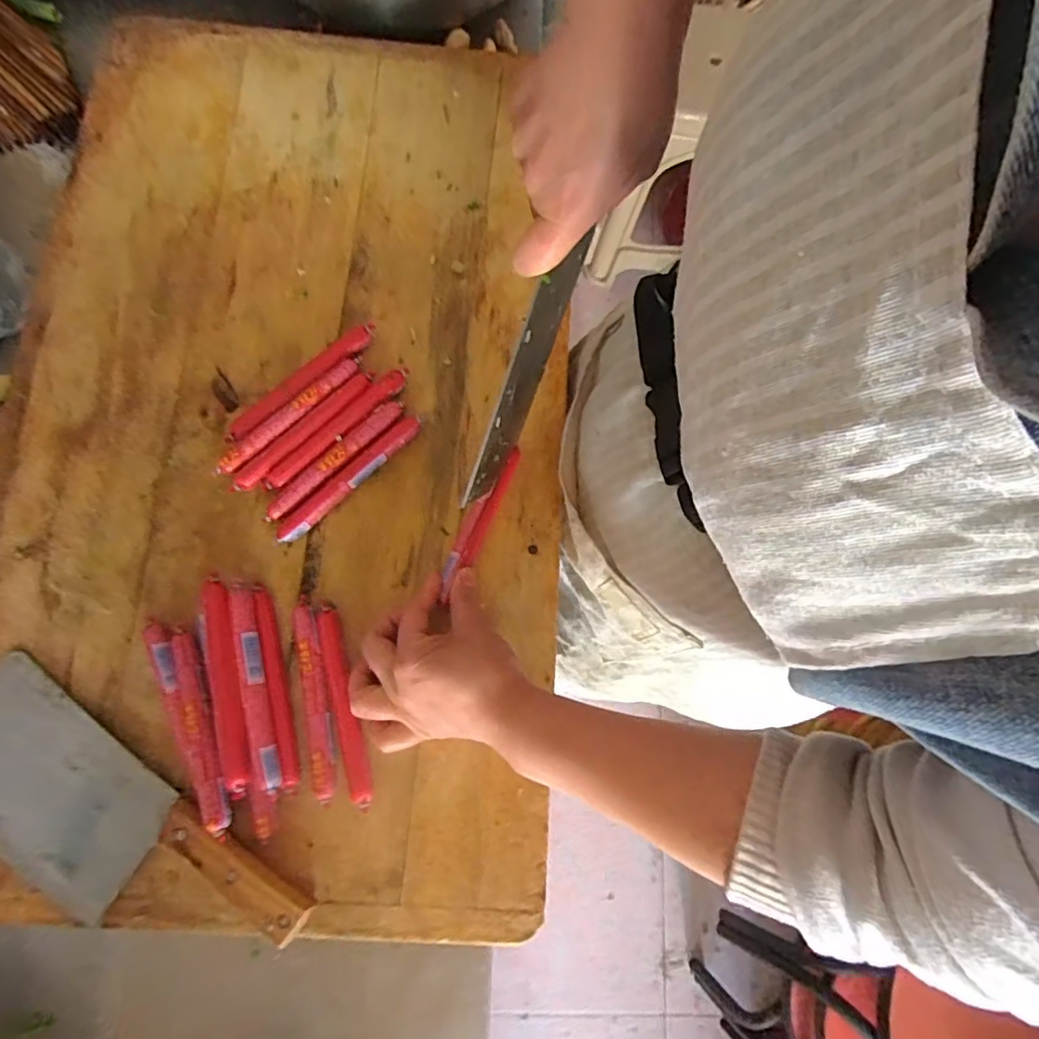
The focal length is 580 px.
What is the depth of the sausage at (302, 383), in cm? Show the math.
Edges: (228, 437), (372, 327)
Real span ~ 14.6 cm
Span in pixels = sqrt((372 - 228)**2 + (437 - 327)**2) = 181 px
Depth = focal length * real span / span in pixels = 580 * 14.6 / 181 = 46.8 cm
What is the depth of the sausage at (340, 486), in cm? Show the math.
Edges: (278, 542), (418, 420)
Real span ~ 14.5 cm
Span in pixels = sqrt((418 - 278)**2 + (542 - 420)**2) = 186 px
Depth = focal length * real span / span in pixels = 580 * 14.5 / 186 = 45.2 cm
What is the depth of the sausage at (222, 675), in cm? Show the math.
Edges: (210, 579), (239, 798)
Real span ~ 15.4 cm
Span in pixels = sqrt((239 - 210)**2 + (798 - 579)**2) = 221 px
Depth = focal length * real span / span in pixels = 580 * 15.4 / 221 = 40.4 cm
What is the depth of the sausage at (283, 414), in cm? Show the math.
Edges: (218, 472), (356, 360)
Real span ~ 14.1 cm
Span in pixels = sqrt((356 - 218)**2 + (472 - 360)**2) = 178 px
Depth = focal length * real span / span in pixels = 580 * 14.1 / 178 = 45.9 cm
